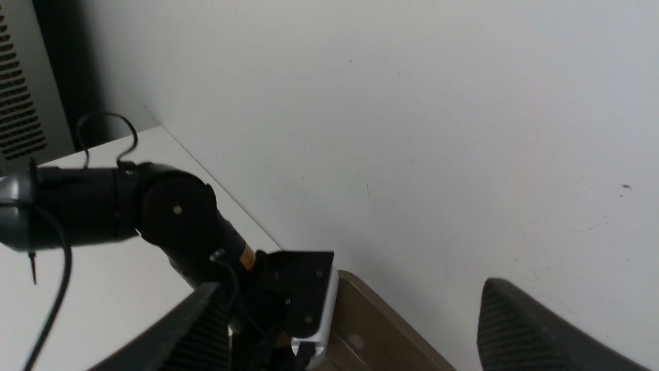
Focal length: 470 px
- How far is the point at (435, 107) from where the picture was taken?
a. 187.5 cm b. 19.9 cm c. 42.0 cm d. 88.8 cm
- c
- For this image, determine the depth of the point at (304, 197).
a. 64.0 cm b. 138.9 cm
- a
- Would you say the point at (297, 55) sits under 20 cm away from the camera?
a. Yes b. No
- b
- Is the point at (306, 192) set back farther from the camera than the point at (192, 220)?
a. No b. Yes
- b
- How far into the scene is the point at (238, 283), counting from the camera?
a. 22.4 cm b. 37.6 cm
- b
